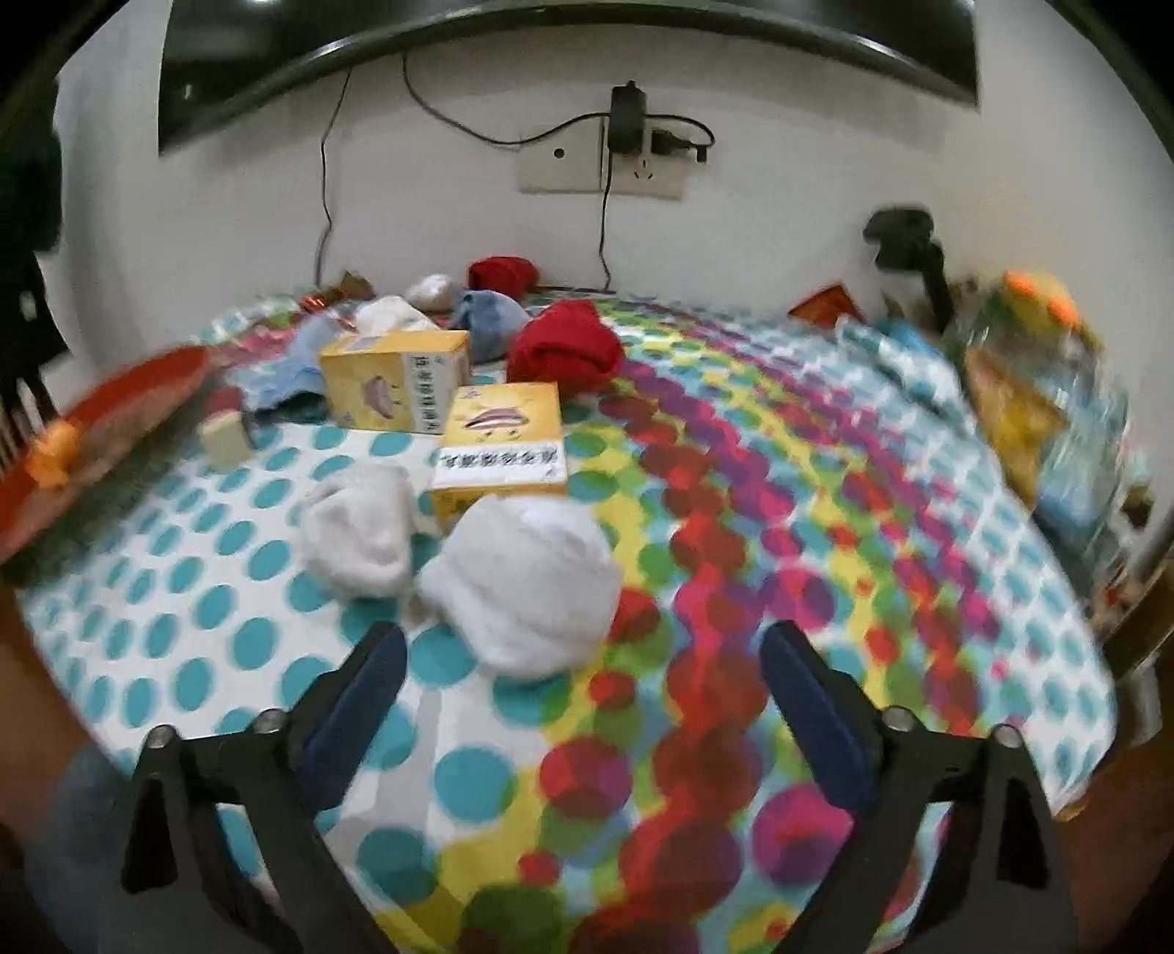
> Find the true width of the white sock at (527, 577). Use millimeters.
50 millimeters
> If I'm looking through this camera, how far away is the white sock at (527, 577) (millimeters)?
It's 117 millimeters away.
